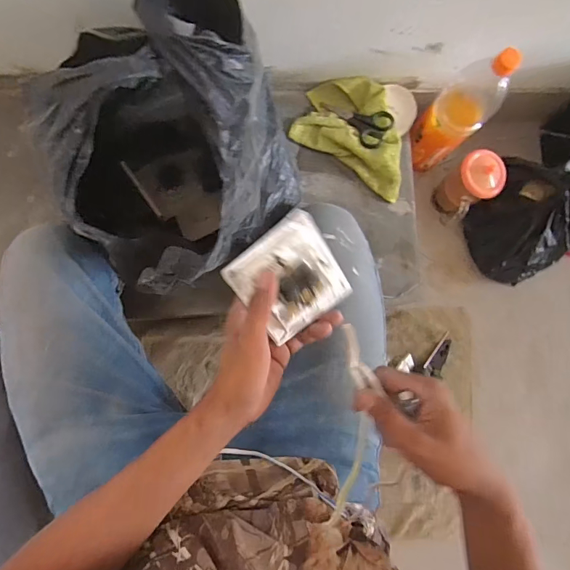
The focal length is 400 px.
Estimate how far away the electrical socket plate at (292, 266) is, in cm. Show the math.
Opposite edges: (238, 299), (321, 234)
Actual size ≈ 8.9 cm
Size in pixels = √((321 − 238)² + (299 − 234)²) = 105 px
Distance from the camera = focal length × actual size / size in pixels = 400 × 8.9 / 105 = 33.9 cm
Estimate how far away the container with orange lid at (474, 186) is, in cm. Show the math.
Opposite edges: (432, 200), (504, 164)
Actual size ≈ 14.8 cm
Size in pixels = √((504 − 432)² + (200 − 164)²) = 80 px
Distance from the camera = focal length × actual size / size in pixels = 400 × 14.8 / 80 = 74.0 cm
